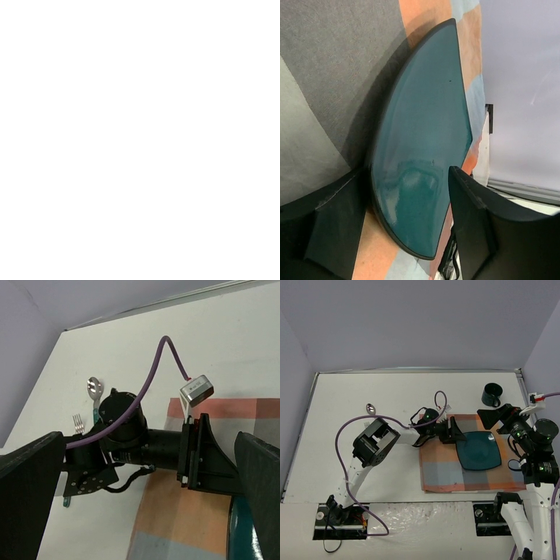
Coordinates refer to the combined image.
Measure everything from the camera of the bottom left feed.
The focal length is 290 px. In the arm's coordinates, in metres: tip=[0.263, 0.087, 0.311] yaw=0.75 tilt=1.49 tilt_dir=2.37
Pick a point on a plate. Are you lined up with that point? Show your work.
Plate: at (241, 541)
Where the gripper would land, going straight down: (277, 532)
Offset right in the image ≈ -0.044 m
Offset up in the image ≈ -0.009 m
Image right, in the arm's axes = (cos(yaw), sin(yaw)) = (cos(0.75), sin(0.75)) = (0.732, 0.682)
Image up, in the arm's axes = (-sin(yaw), cos(yaw)) = (-0.682, 0.732)
Move = offset right * image right + offset up * image up = -0.044 * (0.732, 0.682) + (-0.009) * (-0.682, 0.732) = (-0.026, -0.037) m
Target = tip + move = (0.263, 0.087) + (-0.026, -0.037) = (0.237, 0.050) m
Distance to move = sqrt((-0.026)^2 + (-0.037)^2) = 0.045 m
Lined up (within 0.02 m)? 0.045 >= 0.02, so no
